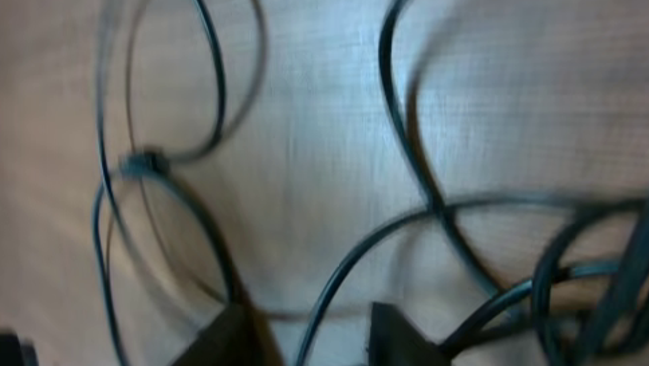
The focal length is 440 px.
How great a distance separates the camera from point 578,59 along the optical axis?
0.323ft

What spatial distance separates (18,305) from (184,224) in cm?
28.9

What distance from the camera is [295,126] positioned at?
0.507 ft

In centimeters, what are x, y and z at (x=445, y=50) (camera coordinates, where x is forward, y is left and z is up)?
(11.7, -3.3, 3.6)

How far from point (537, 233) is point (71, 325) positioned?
12.51 inches

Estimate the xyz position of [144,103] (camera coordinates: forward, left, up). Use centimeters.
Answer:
(21.8, 9.3, 4.1)

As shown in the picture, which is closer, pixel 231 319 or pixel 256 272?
pixel 231 319

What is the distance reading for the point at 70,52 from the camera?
0.270m

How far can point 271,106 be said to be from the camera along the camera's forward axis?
16.1cm

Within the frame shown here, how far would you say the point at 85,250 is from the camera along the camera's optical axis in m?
0.280

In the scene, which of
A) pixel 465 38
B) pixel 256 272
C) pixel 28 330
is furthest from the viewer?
pixel 28 330

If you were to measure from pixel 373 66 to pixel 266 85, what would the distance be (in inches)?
1.87

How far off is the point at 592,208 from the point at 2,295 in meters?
0.501

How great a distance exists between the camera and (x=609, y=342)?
10.1 centimetres

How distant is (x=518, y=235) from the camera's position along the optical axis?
0.111 m

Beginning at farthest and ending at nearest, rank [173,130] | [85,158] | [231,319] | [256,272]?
[85,158], [173,130], [256,272], [231,319]

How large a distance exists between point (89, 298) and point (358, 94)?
0.803ft

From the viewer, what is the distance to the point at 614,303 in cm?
9.8

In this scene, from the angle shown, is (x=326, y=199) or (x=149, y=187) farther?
(x=149, y=187)

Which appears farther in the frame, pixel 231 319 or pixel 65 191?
pixel 65 191

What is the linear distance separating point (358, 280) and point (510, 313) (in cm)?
4.7

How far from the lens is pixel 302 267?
16.0cm

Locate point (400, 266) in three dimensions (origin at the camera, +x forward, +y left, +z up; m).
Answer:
(0.134, -0.023, -0.025)
